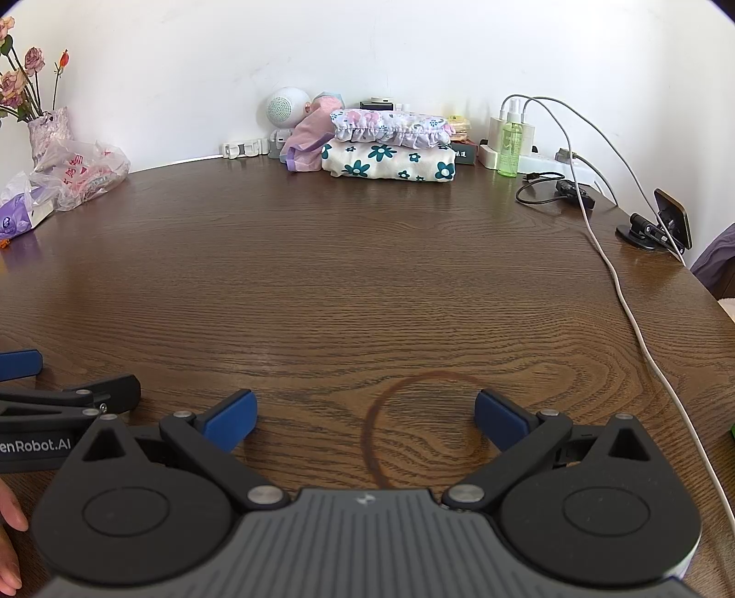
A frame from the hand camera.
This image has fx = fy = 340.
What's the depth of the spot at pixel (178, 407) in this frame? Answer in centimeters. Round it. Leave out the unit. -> 15
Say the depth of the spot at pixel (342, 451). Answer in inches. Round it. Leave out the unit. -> 5
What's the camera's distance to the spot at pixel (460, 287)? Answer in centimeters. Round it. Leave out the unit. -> 23
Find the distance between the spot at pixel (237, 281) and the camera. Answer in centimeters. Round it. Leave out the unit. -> 24
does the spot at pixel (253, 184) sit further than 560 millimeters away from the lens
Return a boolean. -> false
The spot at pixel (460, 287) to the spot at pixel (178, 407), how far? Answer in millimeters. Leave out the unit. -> 193
